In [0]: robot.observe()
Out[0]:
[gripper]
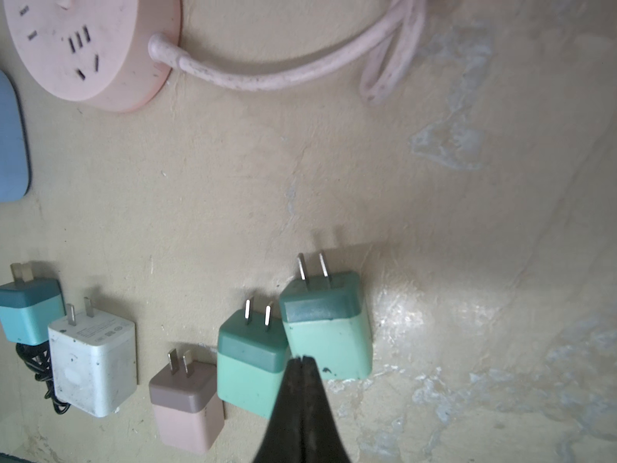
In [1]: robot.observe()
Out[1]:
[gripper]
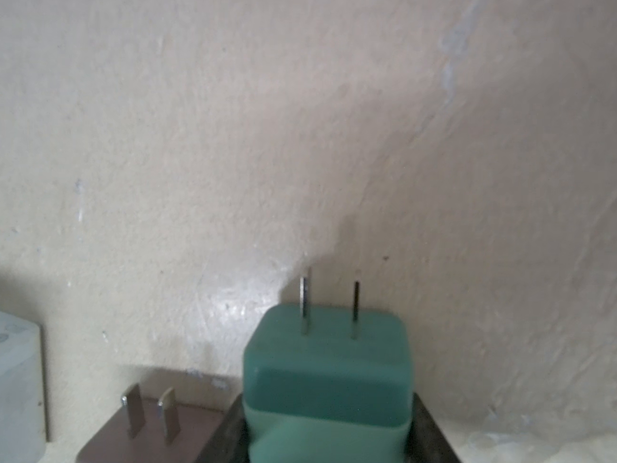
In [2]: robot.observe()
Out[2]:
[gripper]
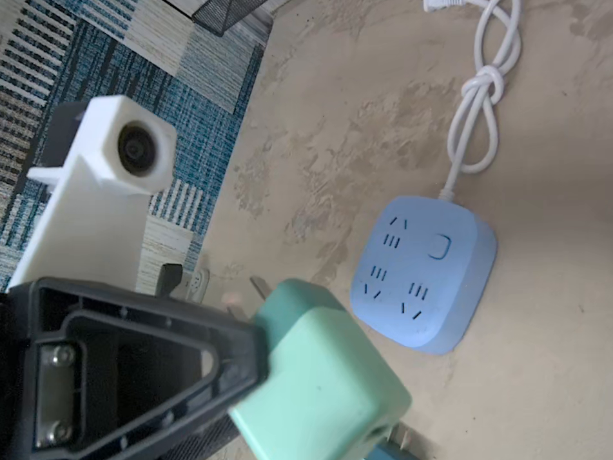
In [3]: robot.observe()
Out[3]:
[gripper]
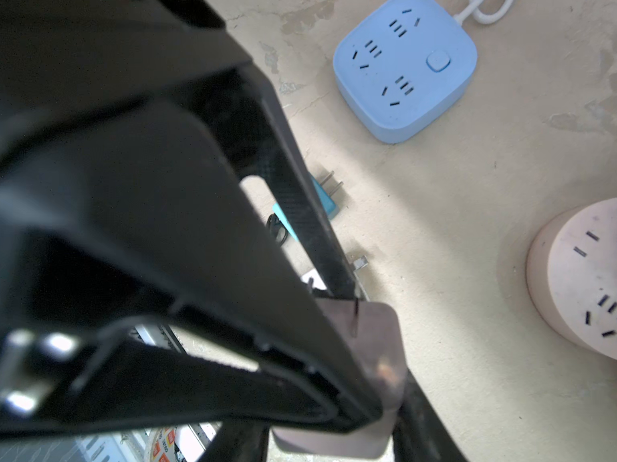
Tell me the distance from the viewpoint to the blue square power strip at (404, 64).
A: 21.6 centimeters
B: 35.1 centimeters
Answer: A
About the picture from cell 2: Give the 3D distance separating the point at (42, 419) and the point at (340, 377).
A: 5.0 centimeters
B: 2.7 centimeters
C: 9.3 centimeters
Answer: C
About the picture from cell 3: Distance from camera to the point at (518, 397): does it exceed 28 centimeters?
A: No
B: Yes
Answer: A
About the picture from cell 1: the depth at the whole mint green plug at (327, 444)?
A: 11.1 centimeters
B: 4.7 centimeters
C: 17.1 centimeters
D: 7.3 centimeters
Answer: D
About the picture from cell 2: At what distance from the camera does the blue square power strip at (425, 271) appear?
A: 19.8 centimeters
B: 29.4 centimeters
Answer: B
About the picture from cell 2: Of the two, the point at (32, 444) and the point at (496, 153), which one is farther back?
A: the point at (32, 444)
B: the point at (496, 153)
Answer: B
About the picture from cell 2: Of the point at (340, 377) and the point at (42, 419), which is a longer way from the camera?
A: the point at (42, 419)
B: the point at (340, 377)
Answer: A
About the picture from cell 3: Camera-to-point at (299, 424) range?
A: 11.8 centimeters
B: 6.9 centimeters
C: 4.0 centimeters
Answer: B
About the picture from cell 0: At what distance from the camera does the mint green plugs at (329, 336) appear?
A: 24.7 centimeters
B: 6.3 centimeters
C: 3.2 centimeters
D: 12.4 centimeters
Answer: D
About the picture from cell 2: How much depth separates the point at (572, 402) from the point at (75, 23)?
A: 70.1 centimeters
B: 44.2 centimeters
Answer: B
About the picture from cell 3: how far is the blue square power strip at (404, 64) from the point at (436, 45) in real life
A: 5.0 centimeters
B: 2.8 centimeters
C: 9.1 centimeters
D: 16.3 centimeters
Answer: B
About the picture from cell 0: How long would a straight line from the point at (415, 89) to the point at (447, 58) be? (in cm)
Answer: 1.7 centimeters.
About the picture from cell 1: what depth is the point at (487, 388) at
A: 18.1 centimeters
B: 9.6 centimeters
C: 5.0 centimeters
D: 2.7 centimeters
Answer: B
